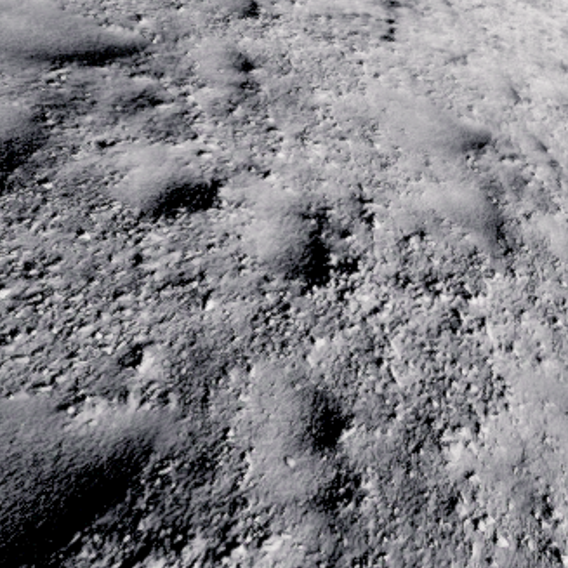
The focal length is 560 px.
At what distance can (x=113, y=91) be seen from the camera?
16.3 ft

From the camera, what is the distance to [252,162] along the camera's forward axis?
4787mm

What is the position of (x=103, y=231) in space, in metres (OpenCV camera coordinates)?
(-1.12, -0.33, 3.85)

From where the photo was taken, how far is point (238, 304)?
3688 mm

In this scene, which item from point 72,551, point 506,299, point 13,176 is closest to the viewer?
point 72,551

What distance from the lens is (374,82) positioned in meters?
6.69

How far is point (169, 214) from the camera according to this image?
4.11 m

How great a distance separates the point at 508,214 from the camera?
18.3ft

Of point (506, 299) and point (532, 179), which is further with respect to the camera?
point (532, 179)

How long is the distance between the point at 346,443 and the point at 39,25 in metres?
4.58

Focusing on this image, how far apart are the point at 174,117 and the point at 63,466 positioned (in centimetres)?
314

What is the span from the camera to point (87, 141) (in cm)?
443

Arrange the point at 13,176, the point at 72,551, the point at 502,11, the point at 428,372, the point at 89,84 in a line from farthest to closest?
the point at 502,11
the point at 89,84
the point at 13,176
the point at 428,372
the point at 72,551

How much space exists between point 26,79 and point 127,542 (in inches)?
147

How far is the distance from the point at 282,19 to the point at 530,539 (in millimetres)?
6280

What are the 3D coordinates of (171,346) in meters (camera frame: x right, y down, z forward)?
(-0.62, 0.36, 3.36)

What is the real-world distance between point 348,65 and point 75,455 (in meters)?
5.55

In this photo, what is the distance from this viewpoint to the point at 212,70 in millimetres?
5650

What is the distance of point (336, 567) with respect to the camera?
8.57 ft

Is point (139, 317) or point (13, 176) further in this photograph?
point (13, 176)

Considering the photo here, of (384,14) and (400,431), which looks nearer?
(400,431)

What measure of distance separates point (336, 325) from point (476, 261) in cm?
179

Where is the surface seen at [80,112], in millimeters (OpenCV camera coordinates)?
(-1506, -1318, 4646)
